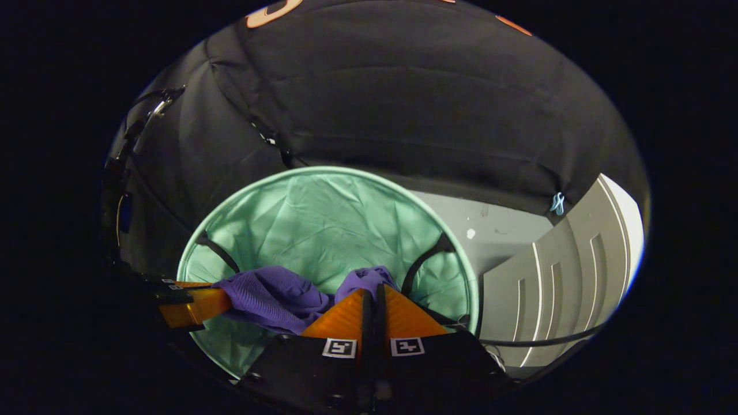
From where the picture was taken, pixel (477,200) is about 84.9 centimeters away.
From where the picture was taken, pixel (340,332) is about 7.9 centimeters away.
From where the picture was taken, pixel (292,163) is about 93.6 centimeters away.
